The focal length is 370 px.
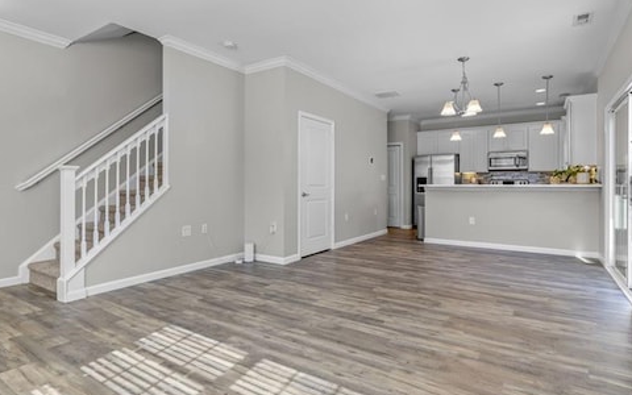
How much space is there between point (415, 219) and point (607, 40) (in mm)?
5219

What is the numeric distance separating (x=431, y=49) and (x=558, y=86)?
3.20 metres

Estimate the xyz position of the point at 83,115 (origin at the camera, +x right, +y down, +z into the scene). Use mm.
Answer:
(-2745, -972, 4185)

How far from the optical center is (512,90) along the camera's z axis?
655 cm

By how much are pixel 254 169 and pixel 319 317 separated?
263 centimetres

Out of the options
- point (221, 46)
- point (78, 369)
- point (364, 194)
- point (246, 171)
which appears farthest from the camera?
point (364, 194)

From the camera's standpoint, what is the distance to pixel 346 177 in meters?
6.33

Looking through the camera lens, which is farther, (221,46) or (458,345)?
(221,46)

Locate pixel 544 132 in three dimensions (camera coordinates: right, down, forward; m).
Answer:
(3.82, -1.11, 6.54)

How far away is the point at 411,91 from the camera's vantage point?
21.4 ft

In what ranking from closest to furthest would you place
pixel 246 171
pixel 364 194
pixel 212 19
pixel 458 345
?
1. pixel 458 345
2. pixel 212 19
3. pixel 246 171
4. pixel 364 194

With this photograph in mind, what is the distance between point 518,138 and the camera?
824 centimetres

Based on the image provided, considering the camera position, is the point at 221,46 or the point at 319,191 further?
the point at 319,191

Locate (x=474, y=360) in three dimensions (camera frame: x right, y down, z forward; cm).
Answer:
(91, 94, 228)

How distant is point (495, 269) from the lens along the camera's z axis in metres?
4.69

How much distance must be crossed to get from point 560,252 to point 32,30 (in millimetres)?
7245

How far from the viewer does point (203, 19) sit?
351cm

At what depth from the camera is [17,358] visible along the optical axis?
6.95ft

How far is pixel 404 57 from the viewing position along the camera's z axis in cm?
478

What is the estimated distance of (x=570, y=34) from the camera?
414 centimetres

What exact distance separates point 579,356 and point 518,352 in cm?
34

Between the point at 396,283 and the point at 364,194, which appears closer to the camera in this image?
the point at 396,283

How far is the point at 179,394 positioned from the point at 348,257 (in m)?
3.66
